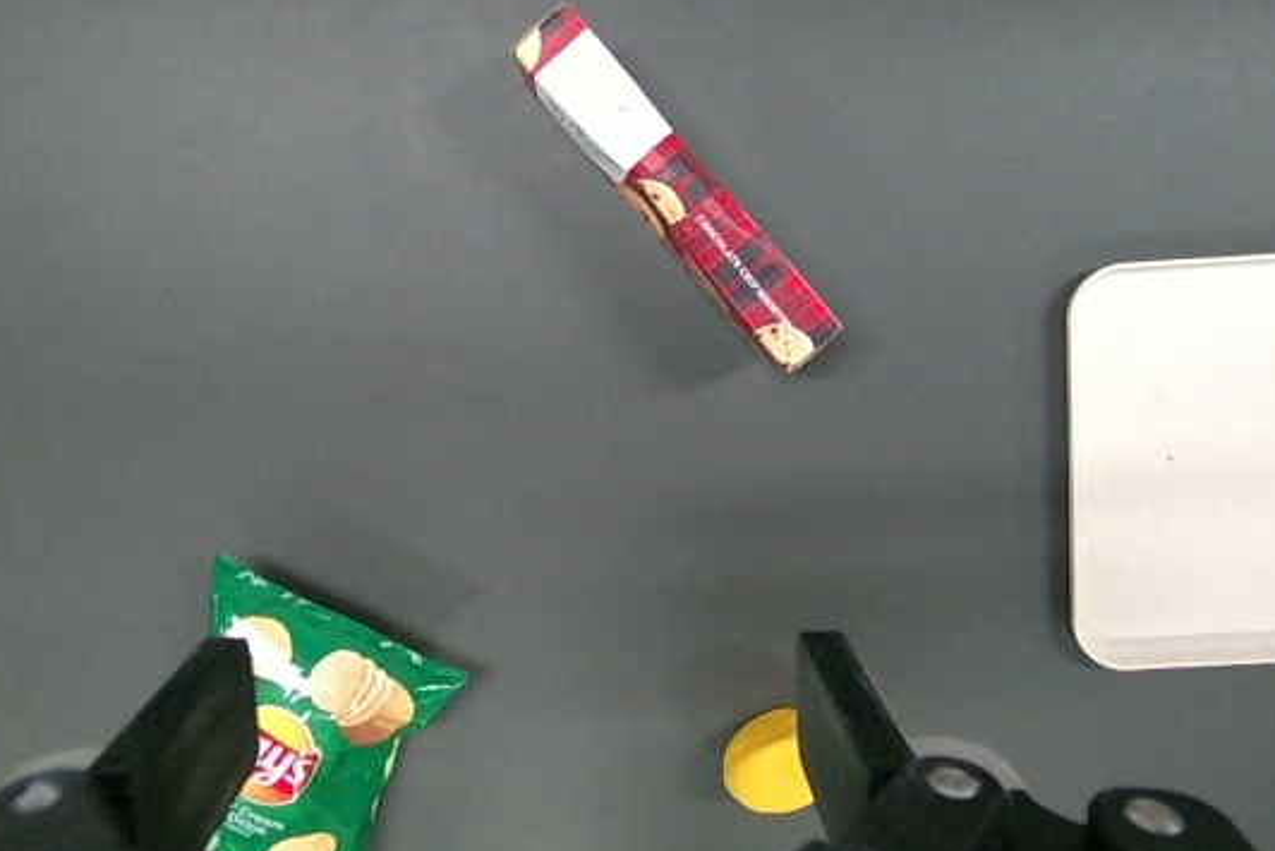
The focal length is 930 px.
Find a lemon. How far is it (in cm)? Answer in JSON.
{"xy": [768, 758], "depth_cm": 60.2}
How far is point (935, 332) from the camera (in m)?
0.595
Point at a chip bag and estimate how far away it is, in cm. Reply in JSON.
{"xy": [310, 753], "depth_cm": 56.6}
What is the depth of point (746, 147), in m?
0.586
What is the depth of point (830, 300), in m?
0.595
